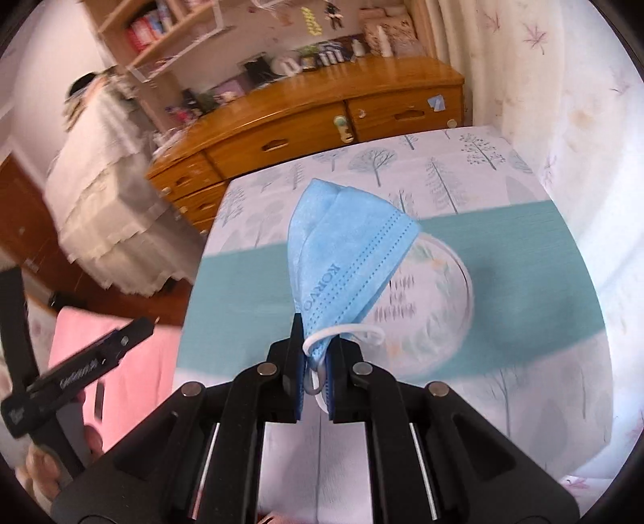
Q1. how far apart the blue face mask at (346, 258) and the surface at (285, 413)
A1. Approximately 7.1 centimeters

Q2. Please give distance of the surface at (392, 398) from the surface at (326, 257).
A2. Approximately 6.9 centimeters

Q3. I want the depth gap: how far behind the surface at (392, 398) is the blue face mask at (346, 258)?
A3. Approximately 4.7 centimeters

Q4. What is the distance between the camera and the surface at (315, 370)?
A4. Approximately 9.6 centimeters

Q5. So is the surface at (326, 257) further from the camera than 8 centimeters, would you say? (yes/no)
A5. Yes

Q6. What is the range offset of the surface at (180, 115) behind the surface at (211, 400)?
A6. Approximately 97.3 centimeters

